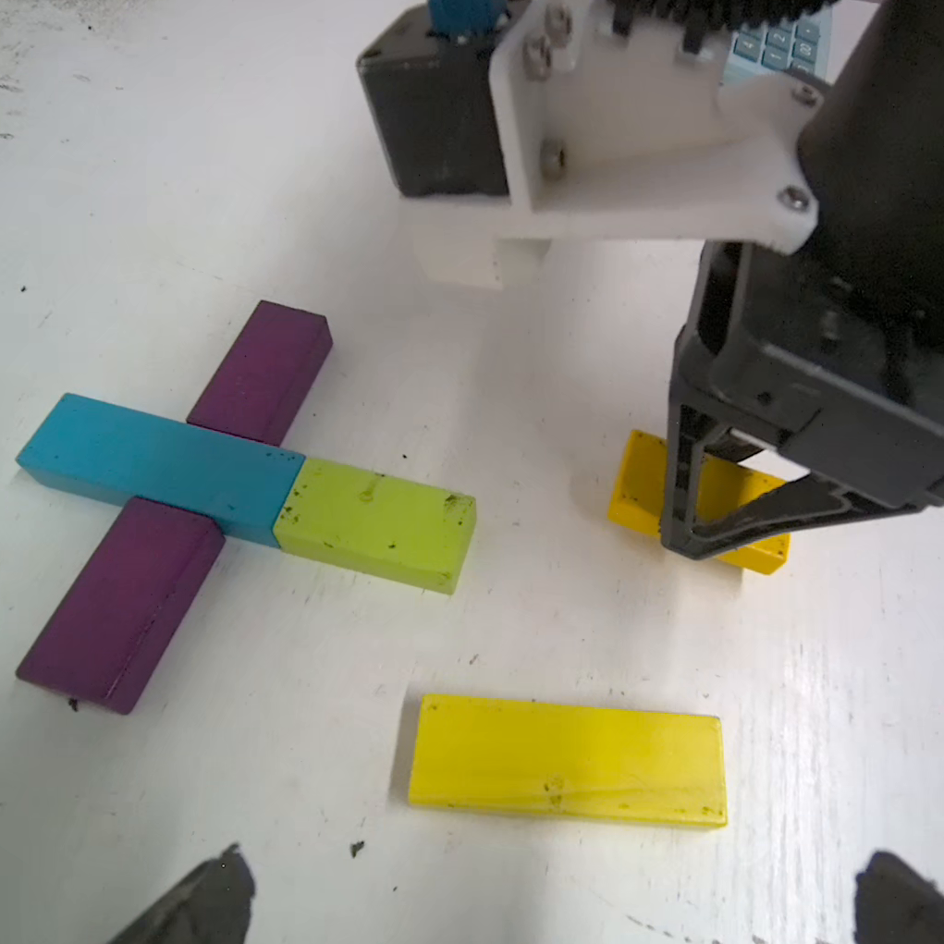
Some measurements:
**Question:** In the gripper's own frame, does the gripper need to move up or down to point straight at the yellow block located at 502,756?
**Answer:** down

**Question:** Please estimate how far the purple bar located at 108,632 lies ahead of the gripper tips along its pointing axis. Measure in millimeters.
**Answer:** around 90 millimeters

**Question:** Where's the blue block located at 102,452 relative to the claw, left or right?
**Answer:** left

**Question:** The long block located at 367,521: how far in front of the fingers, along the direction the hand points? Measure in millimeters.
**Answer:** around 124 millimeters

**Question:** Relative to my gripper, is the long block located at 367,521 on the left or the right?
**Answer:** left

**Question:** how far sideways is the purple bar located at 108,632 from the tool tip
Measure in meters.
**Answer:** left 0.131 meters

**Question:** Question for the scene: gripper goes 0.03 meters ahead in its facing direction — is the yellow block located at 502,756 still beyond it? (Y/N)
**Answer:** Y

